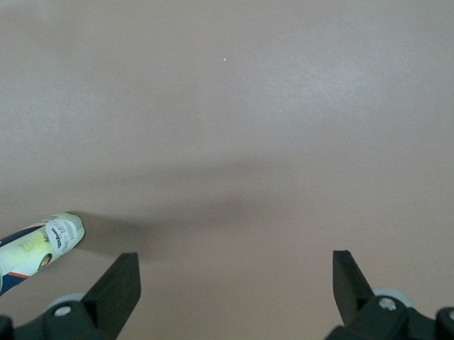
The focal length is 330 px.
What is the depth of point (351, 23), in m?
0.591
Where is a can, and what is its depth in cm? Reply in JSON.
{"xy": [32, 248], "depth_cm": 50.6}
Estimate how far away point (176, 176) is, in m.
0.625
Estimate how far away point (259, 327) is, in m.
0.635
